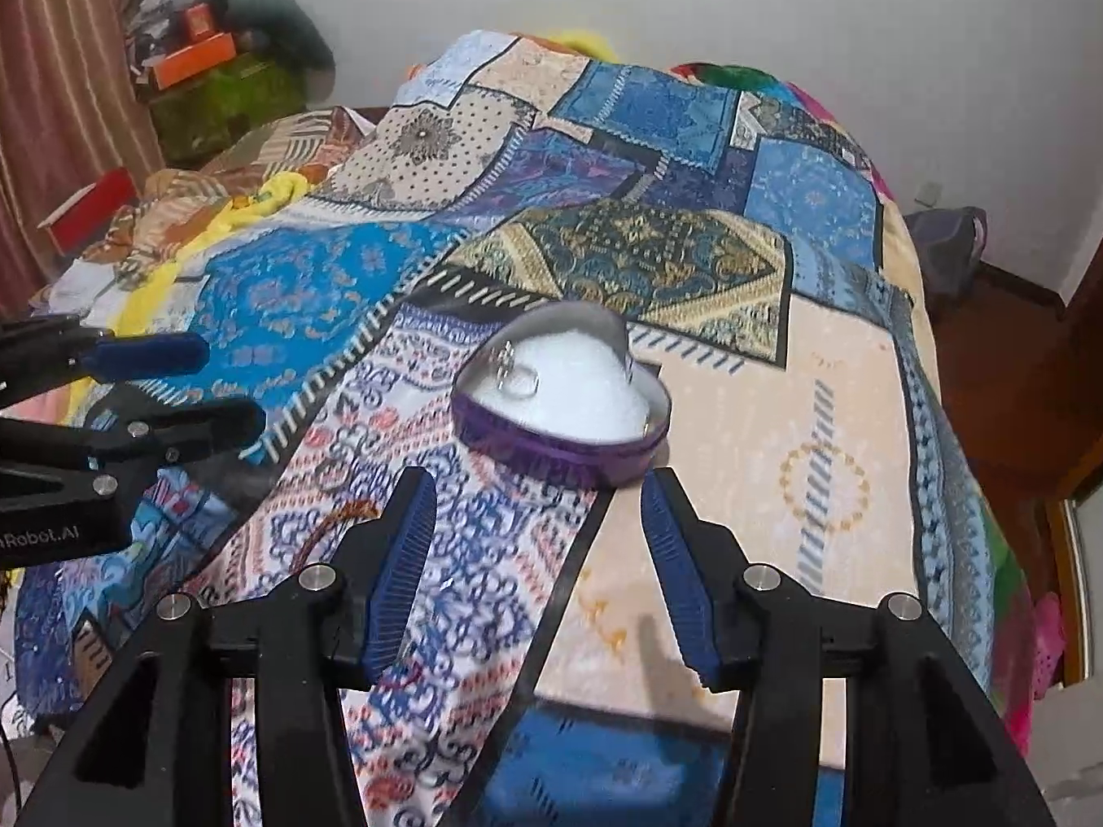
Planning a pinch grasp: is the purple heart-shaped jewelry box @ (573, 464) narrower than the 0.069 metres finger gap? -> no
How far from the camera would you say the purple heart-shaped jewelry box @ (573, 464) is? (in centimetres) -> 21.6 centimetres
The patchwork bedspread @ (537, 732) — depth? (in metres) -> 0.137 metres
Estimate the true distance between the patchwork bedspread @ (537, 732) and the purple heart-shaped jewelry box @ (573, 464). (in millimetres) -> 114 millimetres
